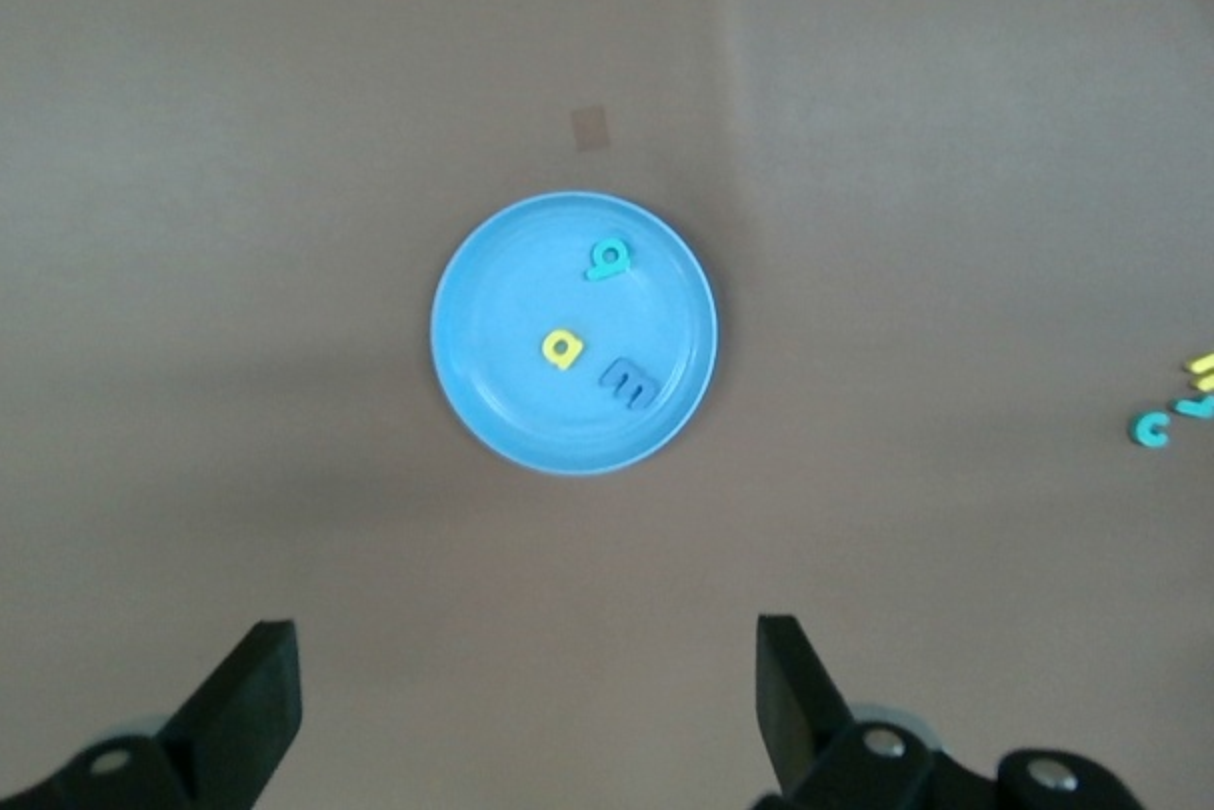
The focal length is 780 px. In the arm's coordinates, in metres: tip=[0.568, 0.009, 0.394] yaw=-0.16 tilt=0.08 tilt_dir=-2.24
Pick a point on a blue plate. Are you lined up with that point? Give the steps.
Blue plate: at (577, 309)
Where the gripper would land: (587, 337)
Error right in the image ≈ -0.007 m
Error up in the image ≈ 0.021 m
Image right, in the arm's axes = (cos(yaw), sin(yaw)) = (cos(-0.16), sin(-0.16)) = (0.987, -0.159)
Image up, in the arm's axes = (-sin(yaw), cos(yaw)) = (0.159, 0.987)
Move = error right × image right + error up × image up = -0.007 × (0.987, -0.159) + 0.021 × (0.159, 0.987) = (-0.004, 0.022) m
Target = tip + move = (0.568, 0.009) + (-0.004, 0.022) = (0.564, 0.031) m
Distance to move = √((-0.004)² + 0.022²) = 0.022 m
Lined up (within 0.02 m)? 0.022 ≥ 0.02, so no
